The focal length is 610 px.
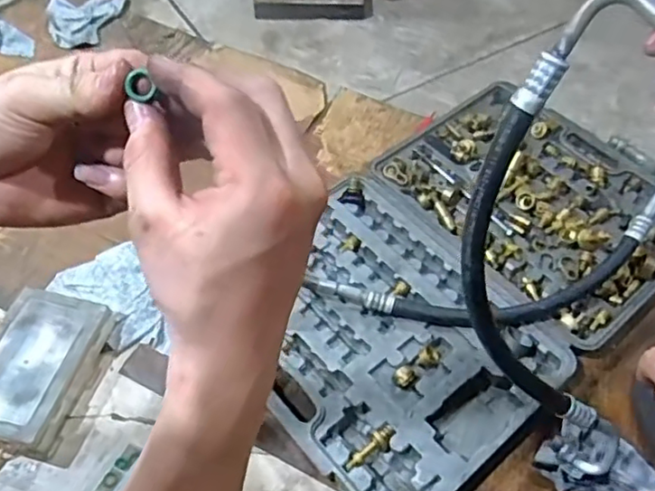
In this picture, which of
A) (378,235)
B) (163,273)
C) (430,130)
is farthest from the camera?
(430,130)

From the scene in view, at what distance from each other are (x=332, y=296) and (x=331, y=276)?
3.8 cm

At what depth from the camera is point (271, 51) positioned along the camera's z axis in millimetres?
1240

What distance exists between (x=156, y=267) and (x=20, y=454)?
2.121 feet

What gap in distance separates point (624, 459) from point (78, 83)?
2.408ft

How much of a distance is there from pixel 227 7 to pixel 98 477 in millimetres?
980

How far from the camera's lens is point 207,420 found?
275 millimetres

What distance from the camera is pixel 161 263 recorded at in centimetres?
25.6

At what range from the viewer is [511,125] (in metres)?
0.41

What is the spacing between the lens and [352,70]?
121.0cm

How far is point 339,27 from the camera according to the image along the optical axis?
1300 millimetres

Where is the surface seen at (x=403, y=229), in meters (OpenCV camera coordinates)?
(0.117, -0.025, 0.934)

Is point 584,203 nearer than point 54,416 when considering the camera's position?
No

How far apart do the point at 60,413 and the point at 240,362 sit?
2.023ft

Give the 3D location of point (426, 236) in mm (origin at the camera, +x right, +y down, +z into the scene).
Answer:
(151, -14, 922)

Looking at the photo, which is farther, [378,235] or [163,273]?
[378,235]

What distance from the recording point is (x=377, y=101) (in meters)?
1.16

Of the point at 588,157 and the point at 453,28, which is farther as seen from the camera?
the point at 453,28

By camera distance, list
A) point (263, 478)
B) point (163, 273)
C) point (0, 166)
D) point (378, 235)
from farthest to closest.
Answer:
point (378, 235) > point (263, 478) > point (0, 166) > point (163, 273)

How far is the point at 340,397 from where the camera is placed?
0.77 m

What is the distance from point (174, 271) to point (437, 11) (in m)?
1.23

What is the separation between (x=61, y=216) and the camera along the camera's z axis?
0.34 metres

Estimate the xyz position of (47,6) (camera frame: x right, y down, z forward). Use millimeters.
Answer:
(-581, -495, 1321)
